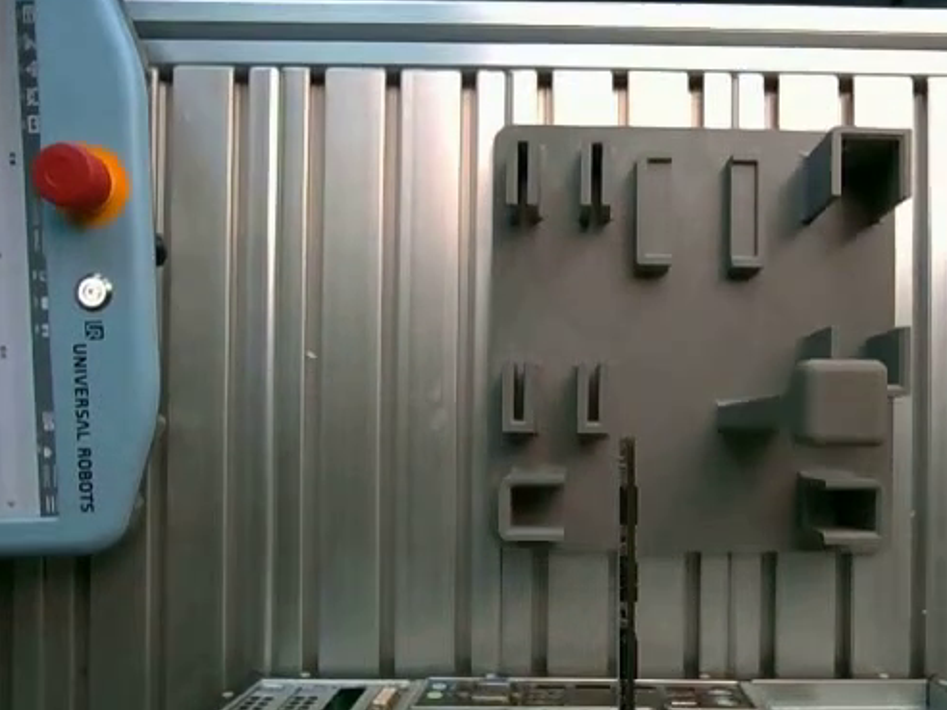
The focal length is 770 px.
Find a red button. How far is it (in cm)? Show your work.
Location: (72, 177)
Edge pixels: (49, 200), (95, 154)
Apparent span = √((95 − 49)² + (200 − 154)²) = 65 px
True span ≈ 2.8 cm
Depth = focal length × true span / apparent span = 770 × 2.8 / 65 = 33.2 cm
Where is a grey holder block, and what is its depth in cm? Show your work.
Location: (530, 491)
Edge pixels: (531, 470), (531, 541)
Apparent span = 541 − 470 = 71 px
True span ≈ 3.3 cm
Depth = focal length × true span / apparent span = 770 × 3.3 / 71 = 35.8 cm
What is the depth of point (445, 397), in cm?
39.2
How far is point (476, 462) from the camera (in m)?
0.392
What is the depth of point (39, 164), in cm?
32.9
